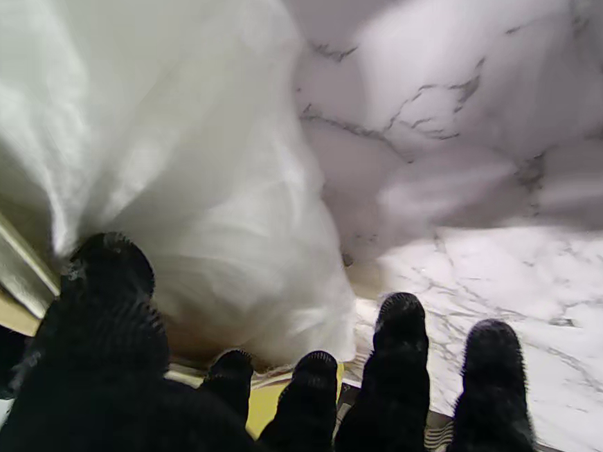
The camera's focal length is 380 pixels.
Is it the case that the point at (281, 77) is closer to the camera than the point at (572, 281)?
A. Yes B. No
A.
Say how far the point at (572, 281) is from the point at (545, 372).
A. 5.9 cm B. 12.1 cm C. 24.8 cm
B.
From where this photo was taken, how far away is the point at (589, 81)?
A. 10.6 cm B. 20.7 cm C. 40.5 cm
A.
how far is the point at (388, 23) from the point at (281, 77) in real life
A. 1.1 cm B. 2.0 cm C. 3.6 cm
C.
